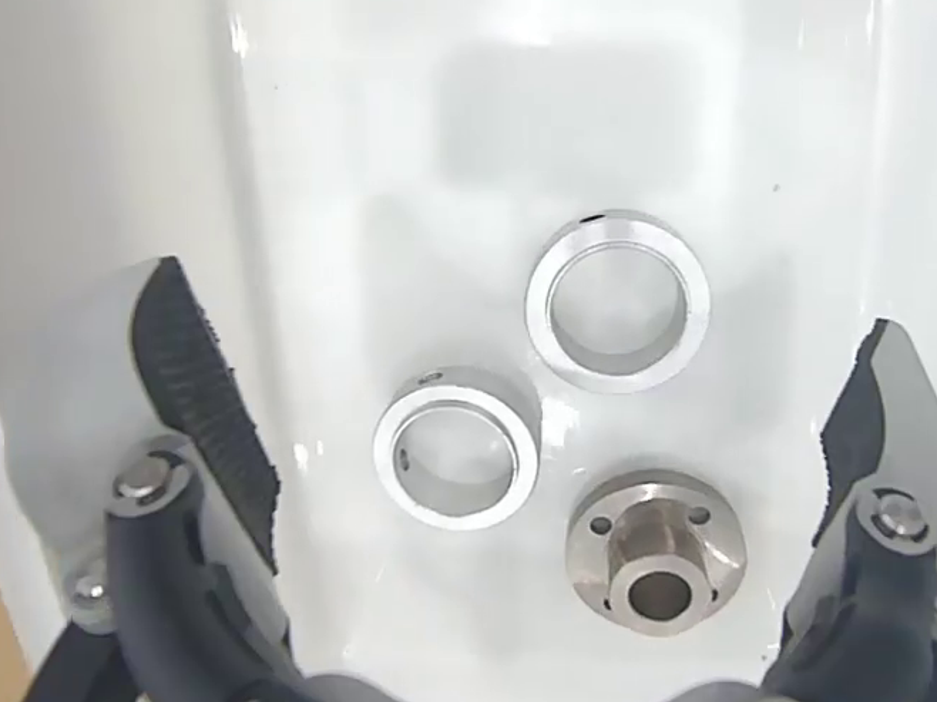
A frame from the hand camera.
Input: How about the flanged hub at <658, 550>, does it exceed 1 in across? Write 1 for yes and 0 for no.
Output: 1
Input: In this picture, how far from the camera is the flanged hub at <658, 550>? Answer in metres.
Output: 0.197 m
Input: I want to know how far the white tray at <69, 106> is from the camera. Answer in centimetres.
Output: 18.2 cm
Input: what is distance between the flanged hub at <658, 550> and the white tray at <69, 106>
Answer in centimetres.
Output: 20.7 cm
